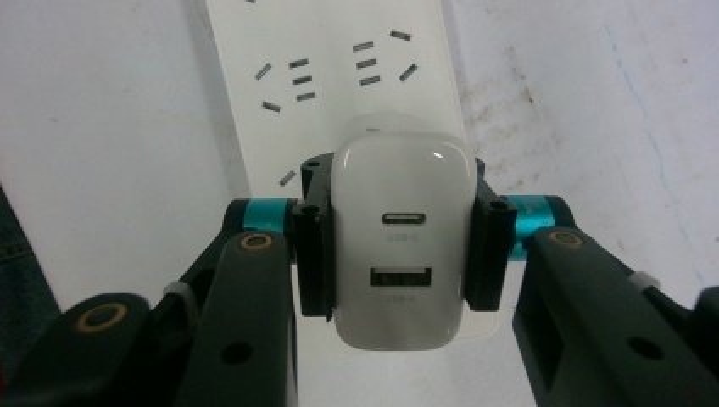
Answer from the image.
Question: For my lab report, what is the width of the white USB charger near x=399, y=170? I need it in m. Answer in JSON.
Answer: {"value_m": 0.032}

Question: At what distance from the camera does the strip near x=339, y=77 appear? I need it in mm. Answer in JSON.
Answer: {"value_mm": 138}

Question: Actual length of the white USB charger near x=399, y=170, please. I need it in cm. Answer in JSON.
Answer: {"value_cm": 5.7}

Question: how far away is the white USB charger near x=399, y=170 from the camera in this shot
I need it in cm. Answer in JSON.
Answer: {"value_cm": 8.7}

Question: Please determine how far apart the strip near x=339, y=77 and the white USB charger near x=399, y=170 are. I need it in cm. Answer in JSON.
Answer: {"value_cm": 6.7}

